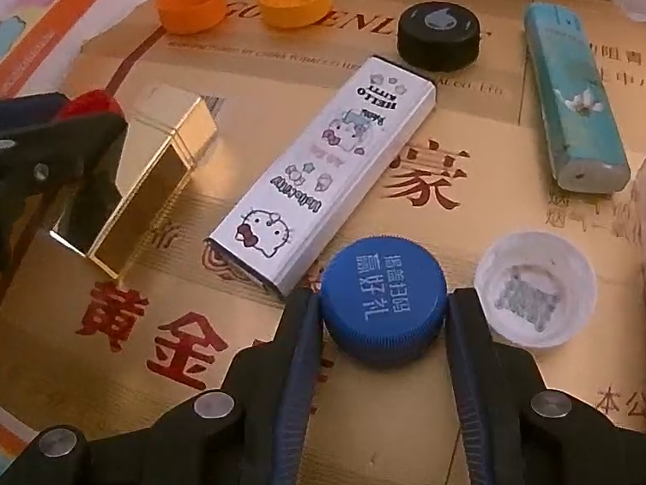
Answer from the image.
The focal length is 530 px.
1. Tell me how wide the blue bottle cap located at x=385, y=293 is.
Roughly 1.1 in.
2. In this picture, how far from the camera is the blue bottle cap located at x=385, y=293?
It's 4.6 in away.
